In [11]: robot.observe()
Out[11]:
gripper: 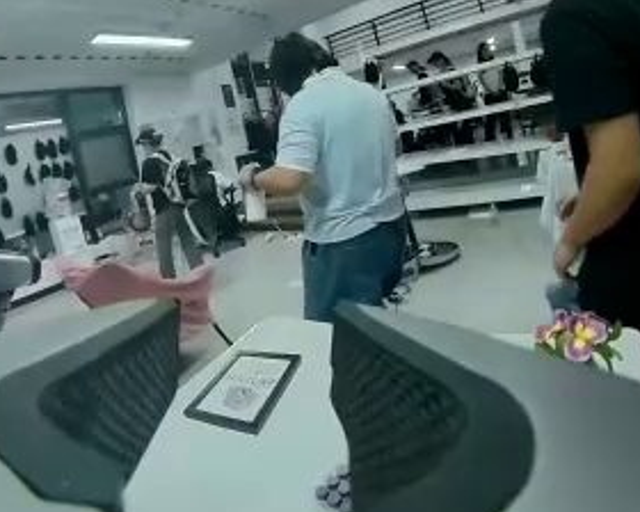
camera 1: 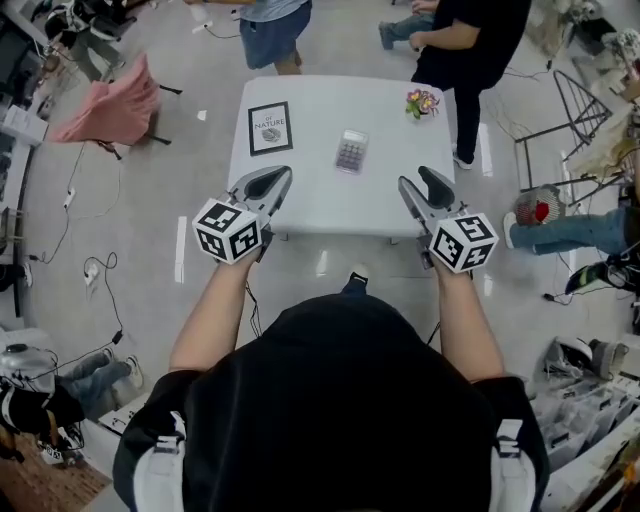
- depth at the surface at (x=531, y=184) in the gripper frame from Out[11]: 3.3 meters.
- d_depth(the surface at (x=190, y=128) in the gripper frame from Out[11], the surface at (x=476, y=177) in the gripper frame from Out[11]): 0.7 meters.
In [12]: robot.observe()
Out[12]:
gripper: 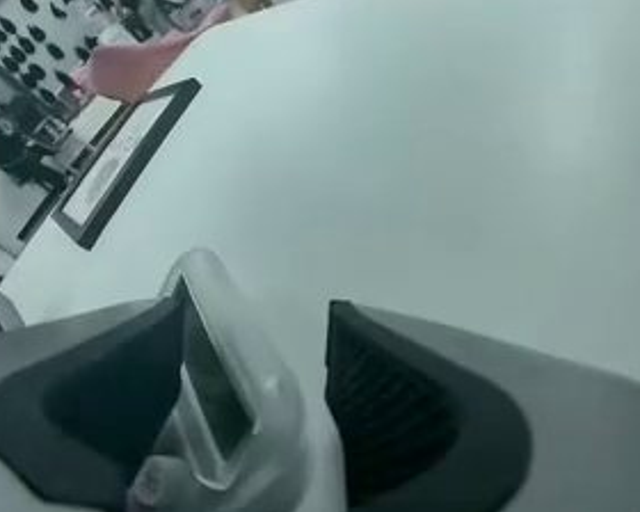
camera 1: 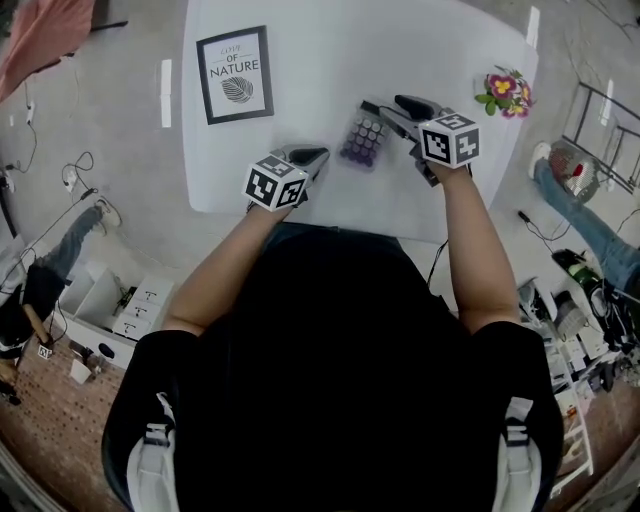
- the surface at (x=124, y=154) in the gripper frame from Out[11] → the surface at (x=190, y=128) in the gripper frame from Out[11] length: 1.1 meters.
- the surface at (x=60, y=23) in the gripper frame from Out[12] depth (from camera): 2.8 meters.
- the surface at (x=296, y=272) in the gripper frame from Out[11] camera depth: 3.3 meters.
